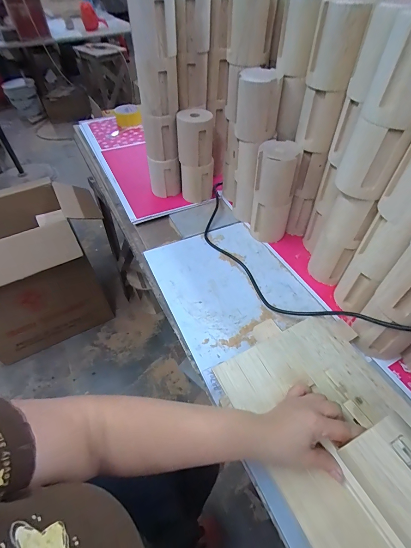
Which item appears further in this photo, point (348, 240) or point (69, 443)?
point (348, 240)

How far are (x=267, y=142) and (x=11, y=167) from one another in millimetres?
2327

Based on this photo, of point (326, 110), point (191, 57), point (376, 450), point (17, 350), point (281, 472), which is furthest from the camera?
point (17, 350)

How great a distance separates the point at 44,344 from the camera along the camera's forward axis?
3.922 feet

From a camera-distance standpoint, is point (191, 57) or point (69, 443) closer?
point (69, 443)

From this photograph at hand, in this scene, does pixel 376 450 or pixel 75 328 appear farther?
pixel 75 328

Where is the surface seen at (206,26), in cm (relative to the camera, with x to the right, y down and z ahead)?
(0.2, -52.9, 60.1)

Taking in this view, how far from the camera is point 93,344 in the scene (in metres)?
1.236

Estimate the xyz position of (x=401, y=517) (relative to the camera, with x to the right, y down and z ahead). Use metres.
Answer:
(0.177, 0.220, 0.255)

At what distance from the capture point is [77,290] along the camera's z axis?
1074 millimetres

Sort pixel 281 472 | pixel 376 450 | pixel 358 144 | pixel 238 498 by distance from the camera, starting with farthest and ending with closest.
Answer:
pixel 238 498 > pixel 358 144 > pixel 281 472 > pixel 376 450

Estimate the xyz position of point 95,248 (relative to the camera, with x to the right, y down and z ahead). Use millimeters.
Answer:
(-647, -150, 1652)

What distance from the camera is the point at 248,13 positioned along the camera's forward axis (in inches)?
19.33

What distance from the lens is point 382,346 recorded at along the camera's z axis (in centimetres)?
43.4

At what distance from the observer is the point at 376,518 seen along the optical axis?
11.58 inches

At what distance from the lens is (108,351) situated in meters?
1.210

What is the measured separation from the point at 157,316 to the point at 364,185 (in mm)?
1052

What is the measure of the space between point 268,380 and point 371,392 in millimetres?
140

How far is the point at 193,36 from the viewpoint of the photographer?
0.582 m

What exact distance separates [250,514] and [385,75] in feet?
3.538

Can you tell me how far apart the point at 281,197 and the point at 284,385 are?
34.7cm

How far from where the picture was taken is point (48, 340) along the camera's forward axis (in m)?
1.190

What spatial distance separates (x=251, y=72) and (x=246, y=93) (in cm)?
4.2
